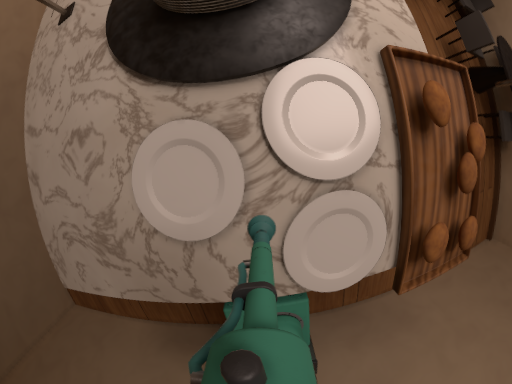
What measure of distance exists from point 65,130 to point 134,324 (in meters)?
2.198

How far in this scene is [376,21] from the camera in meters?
0.388

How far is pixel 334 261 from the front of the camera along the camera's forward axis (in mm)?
529

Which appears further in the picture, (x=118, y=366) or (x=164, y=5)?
(x=118, y=366)

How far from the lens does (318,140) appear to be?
1.533 ft

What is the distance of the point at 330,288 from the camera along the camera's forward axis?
539 millimetres

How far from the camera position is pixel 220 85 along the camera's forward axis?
1.477ft

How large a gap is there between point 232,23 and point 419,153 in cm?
64.2

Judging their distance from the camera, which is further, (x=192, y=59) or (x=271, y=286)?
(x=192, y=59)

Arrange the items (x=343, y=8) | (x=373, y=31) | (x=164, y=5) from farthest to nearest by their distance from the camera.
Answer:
1. (x=373, y=31)
2. (x=343, y=8)
3. (x=164, y=5)

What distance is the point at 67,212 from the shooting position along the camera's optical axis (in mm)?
530

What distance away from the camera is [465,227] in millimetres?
418

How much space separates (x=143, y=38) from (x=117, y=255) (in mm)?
692

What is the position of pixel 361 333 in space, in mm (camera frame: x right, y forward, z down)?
(889, 1232, 1192)

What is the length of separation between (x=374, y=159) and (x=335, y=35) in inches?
14.55

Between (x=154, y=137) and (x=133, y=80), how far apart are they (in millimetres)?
205

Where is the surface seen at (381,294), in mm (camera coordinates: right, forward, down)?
(1291, 1596, 1054)

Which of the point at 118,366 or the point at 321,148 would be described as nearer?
the point at 321,148

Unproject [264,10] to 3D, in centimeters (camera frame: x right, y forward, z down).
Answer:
(2.2, 37.3, -47.5)

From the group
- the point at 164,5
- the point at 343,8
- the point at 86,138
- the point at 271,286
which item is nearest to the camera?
the point at 271,286

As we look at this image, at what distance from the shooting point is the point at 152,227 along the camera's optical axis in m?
0.526

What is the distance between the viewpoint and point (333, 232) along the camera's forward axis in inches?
20.16

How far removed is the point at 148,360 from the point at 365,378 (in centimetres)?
178.6
